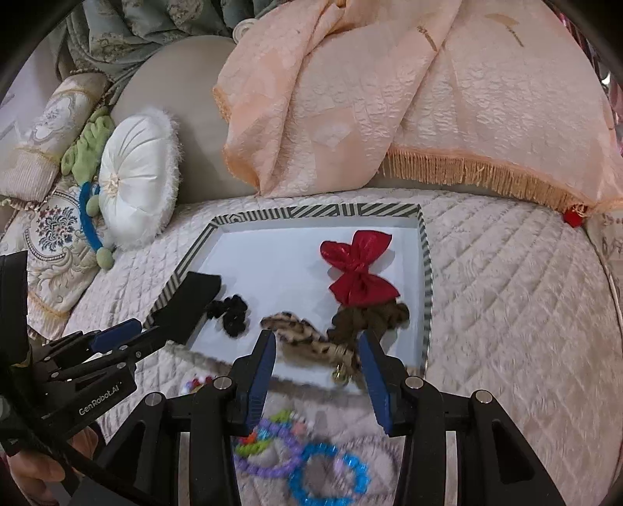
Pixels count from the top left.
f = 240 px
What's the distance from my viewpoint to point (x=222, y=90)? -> about 35.4 centimeters
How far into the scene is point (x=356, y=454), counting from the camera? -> about 14.9 centimeters
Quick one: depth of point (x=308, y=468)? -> about 14.8 centimeters
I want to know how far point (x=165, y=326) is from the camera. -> about 23.8 centimeters
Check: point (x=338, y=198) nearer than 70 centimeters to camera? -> yes
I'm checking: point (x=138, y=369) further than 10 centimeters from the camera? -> yes
